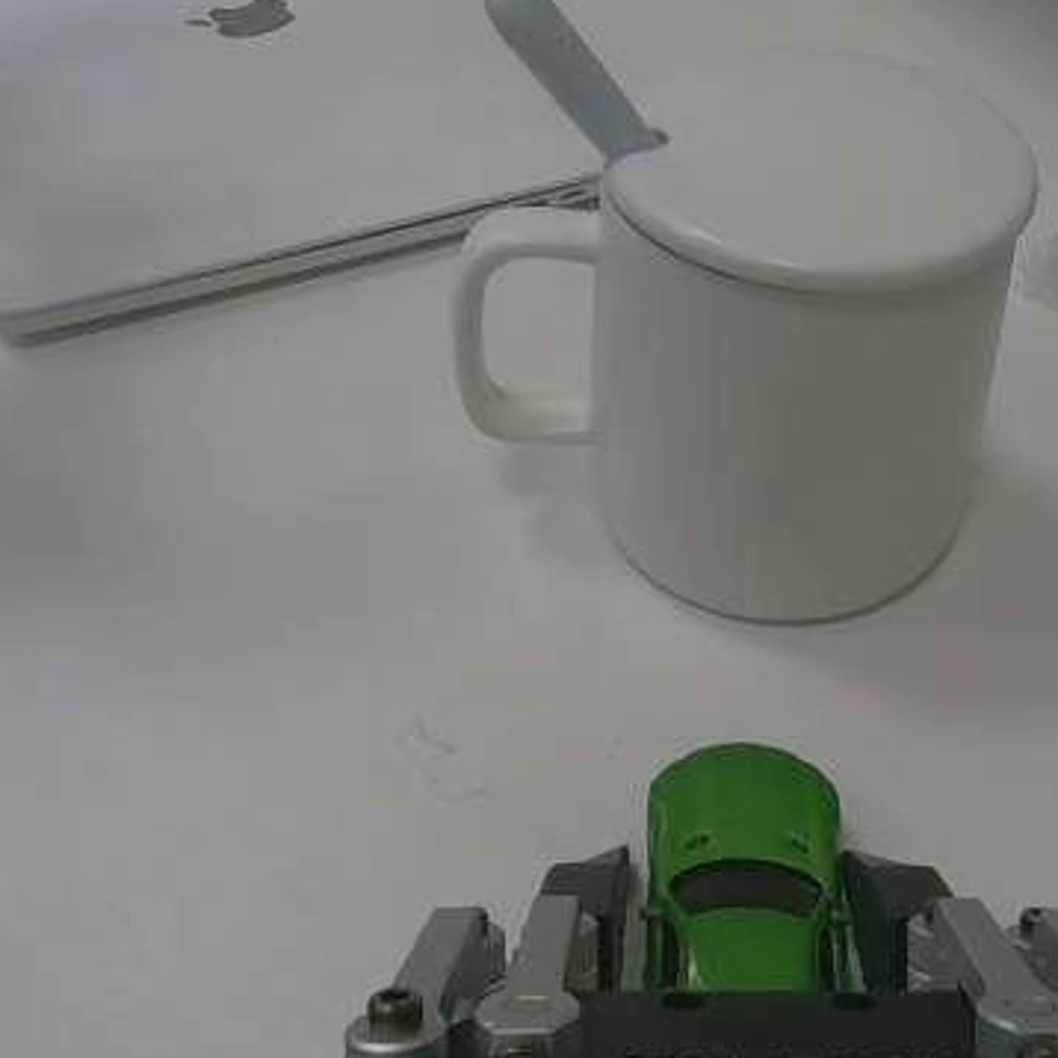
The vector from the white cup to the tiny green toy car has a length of 0.10 m.
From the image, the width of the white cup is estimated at 0.11 m.
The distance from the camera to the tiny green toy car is 0.20 m.
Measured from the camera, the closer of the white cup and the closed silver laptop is the white cup.
